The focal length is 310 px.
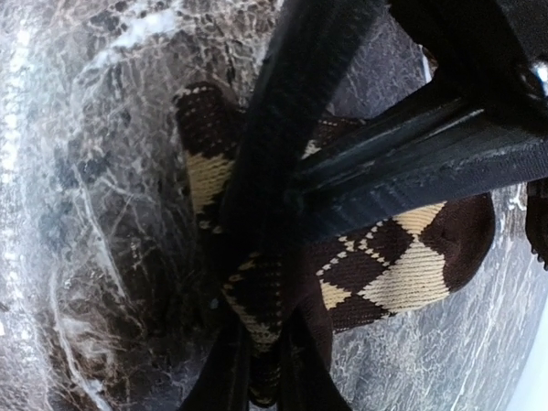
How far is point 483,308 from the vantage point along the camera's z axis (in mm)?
201

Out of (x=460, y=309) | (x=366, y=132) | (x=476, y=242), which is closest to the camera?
(x=366, y=132)

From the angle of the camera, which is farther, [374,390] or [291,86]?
[374,390]

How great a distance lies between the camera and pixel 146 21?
2.74 inches

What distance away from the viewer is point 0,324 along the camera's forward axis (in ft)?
0.187

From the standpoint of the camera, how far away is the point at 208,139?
6.3 centimetres

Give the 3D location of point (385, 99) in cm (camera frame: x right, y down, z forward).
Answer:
(4.5, -4.3, 11.6)

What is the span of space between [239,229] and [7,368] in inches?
3.13

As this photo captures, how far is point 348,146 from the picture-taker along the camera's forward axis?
63 mm

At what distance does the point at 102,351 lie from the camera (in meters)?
0.072

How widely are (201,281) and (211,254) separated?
1.8cm

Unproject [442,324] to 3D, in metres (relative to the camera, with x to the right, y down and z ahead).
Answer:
(0.103, 0.072, 0.163)

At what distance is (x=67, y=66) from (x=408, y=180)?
8.2cm

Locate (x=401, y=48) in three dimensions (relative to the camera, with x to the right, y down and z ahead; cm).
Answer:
(5.7, -6.9, 11.9)

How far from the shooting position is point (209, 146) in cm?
6.3

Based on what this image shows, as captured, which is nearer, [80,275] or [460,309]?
[80,275]

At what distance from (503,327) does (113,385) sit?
342mm

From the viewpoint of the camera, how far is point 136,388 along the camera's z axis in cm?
7.8

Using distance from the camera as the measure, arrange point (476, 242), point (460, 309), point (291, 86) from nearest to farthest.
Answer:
point (291, 86), point (476, 242), point (460, 309)

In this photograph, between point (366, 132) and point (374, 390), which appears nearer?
point (366, 132)

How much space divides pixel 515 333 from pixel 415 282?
1.073ft

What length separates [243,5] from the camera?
0.083 meters

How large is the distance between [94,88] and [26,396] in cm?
9.1
